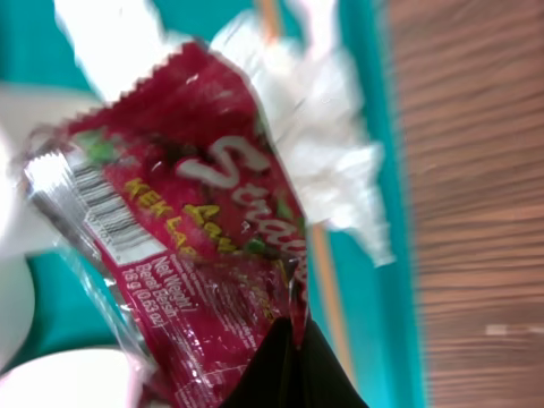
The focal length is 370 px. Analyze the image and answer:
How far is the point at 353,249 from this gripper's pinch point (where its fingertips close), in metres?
0.105

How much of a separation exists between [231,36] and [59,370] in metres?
0.186

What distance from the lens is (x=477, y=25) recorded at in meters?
0.178

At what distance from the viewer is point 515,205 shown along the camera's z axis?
7.40 inches

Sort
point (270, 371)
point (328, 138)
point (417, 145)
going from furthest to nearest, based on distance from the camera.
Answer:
point (417, 145) → point (328, 138) → point (270, 371)

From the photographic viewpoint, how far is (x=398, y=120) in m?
0.187

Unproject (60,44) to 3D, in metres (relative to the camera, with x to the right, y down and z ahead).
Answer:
(-0.106, -0.080, 0.191)

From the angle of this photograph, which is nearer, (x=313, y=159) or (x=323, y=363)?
(x=323, y=363)

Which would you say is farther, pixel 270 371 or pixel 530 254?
pixel 530 254

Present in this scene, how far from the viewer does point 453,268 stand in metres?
0.195

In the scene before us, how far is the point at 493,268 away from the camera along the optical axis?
0.193 meters

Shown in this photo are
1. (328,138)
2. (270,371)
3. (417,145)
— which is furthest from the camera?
(417,145)

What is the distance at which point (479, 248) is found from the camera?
0.192m

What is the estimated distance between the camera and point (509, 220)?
189 millimetres

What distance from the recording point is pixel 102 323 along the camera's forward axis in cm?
20.8

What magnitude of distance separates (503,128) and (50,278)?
10.03 inches

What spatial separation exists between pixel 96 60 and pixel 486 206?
0.213m

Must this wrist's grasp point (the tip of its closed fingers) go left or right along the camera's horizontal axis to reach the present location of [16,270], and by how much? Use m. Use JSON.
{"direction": "left", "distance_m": 0.130}

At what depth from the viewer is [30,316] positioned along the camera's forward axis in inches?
7.85

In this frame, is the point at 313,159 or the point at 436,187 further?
the point at 436,187

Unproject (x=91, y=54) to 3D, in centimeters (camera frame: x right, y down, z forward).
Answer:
(-8.8, -7.3, 18.6)

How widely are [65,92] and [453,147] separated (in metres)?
0.203

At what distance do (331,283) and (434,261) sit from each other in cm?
5.8

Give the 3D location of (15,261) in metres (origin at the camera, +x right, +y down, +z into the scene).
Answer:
(-0.126, 0.028, 0.188)

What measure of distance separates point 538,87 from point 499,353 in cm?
14.6

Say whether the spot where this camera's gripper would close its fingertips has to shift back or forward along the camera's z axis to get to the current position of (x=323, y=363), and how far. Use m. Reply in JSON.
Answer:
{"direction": "back", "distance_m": 0.027}

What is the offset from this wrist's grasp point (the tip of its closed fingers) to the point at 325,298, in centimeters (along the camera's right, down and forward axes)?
(2.4, 1.7, 10.1)
